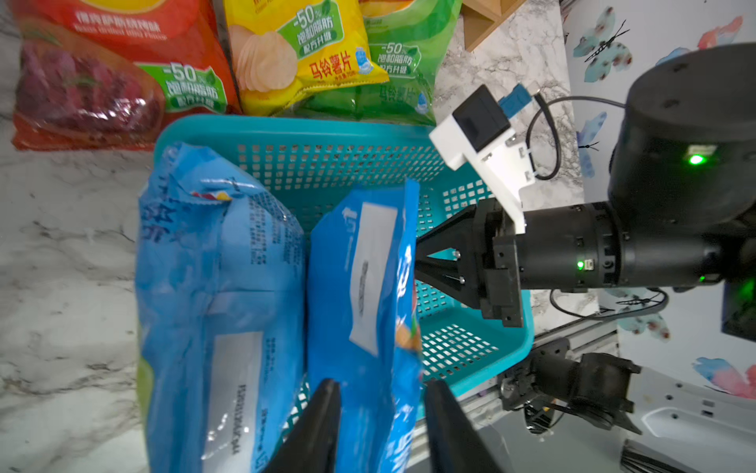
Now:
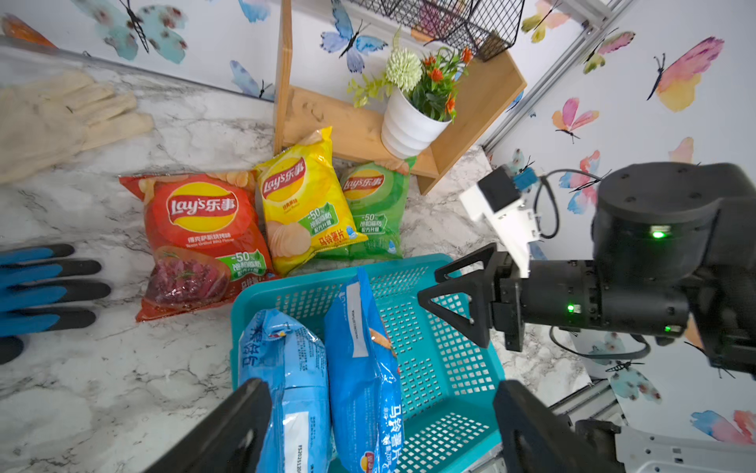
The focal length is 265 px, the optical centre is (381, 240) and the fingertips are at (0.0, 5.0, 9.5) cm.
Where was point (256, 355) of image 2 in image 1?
[168, 225]
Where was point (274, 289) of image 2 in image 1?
[230, 131]
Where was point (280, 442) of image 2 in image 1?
[201, 374]
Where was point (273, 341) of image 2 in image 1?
[202, 205]
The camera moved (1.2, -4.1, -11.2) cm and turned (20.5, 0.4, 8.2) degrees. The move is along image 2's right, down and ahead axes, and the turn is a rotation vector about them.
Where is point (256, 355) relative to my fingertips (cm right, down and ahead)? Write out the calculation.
Match in image 1: (168, 225)
Lens distortion: small
With the camera's turn undone = (168, 225) rotated by (-20.5, -0.4, -8.2) degrees = (157, 356)
Shift in x = 157 − 256 = -99 px
Pixels from centre = 157 − 381 = -224 px
Depth = (focal length × move right − pixels from centre × move ahead) ÷ shift = (265 × 1.2 − (-224) × (-11.2)) ÷ (-99) = (318 − 2508.8) ÷ (-99) = -2190.8 ÷ (-99) = 22.1 cm
Right of the camera ≈ -10.4 cm
Down from the camera ≈ 8.9 cm
Offset = (right, down, depth) − fingertips = (-10.4, 8.9, 22.1) − (0.0, 5.0, 9.5) = (-10.4, 3.9, 12.6) cm
Would the fingertips close on that exact spot? no
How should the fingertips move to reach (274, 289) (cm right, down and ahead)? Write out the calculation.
Match in image 1: (230, 131)
Lens distortion: small
With the camera's turn undone = (230, 131) rotated by (-20.5, -0.4, -8.2) degrees = (230, 252)
Shift in x = 230 − 274 = -44 px
Pixels from centre = 230 − 381 = -151 px
Depth = (focal length × move right − pixels from centre × move ahead) ÷ shift = (265 × 1.2 − (-151) × (-11.2)) ÷ (-44) = (318 − 1691.2) ÷ (-44) = -1373.2 ÷ (-44) = 31.2 cm
Right of the camera ≈ -12.6 cm
Down from the camera ≈ 5.3 cm
Offset = (right, down, depth) − fingertips = (-12.6, 5.3, 31.2) − (0.0, 5.0, 9.5) = (-12.6, 0.3, 21.7) cm
Would the fingertips close on that exact spot? no
